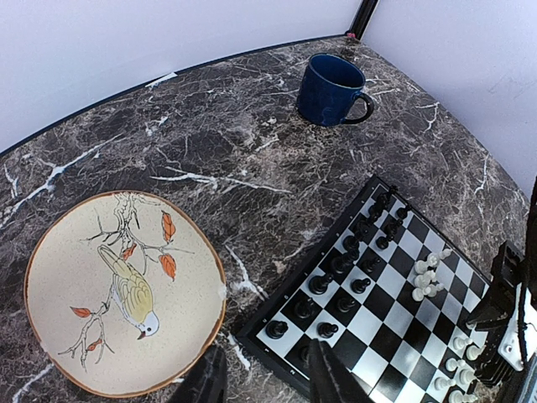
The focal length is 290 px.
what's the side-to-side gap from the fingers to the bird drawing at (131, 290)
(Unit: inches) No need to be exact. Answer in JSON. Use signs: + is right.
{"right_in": -5}
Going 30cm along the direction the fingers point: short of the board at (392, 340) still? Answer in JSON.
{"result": false}
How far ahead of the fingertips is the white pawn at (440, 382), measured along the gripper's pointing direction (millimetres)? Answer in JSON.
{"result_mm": 71}
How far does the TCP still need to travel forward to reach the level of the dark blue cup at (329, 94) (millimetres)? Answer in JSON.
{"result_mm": 343}
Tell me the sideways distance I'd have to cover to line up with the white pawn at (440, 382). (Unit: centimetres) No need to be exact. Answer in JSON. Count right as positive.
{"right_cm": 20}
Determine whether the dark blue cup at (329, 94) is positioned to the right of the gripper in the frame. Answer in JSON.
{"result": true}
